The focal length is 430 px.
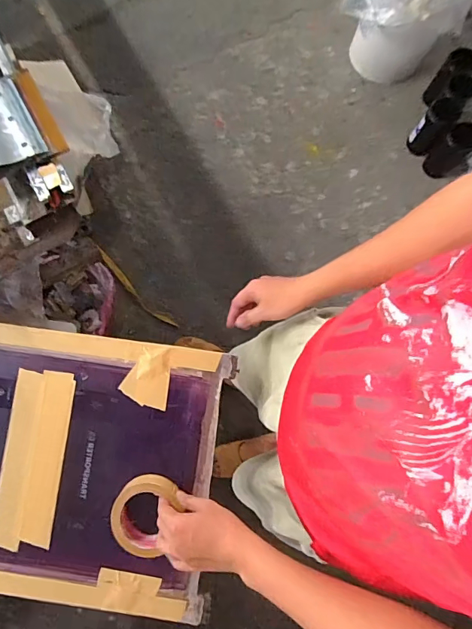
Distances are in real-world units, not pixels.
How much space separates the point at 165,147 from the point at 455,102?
0.954 m

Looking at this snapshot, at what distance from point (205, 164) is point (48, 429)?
1210 millimetres

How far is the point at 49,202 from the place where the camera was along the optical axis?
559 mm

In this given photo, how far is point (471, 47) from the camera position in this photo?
1.705m

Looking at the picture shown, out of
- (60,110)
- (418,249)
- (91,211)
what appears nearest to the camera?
(418,249)

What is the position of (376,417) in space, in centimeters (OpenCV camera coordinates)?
(9.5, 7.6, 32.2)

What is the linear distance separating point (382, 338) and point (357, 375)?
0.033m

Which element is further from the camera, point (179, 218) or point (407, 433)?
point (179, 218)

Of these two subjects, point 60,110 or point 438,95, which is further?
point 438,95

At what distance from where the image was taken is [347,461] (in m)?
0.344

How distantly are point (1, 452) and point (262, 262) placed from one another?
1108 mm

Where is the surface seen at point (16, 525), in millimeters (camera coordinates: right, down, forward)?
(-323, 310, 549)

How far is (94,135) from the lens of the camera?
96.3 cm

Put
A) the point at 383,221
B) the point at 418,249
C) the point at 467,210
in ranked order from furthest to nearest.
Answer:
the point at 383,221 → the point at 418,249 → the point at 467,210

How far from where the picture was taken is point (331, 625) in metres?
0.396

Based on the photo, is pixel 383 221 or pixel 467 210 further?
pixel 383 221

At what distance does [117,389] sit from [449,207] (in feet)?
1.544

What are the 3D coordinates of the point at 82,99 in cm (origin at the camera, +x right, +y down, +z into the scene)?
(-34.0, -45.7, 91.1)

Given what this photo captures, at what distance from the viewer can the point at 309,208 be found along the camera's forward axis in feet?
5.163

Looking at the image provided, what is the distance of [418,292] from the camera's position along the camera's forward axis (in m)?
0.347

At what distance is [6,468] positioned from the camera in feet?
1.869

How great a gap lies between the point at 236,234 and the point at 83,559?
117.3cm

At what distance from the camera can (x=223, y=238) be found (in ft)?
4.996
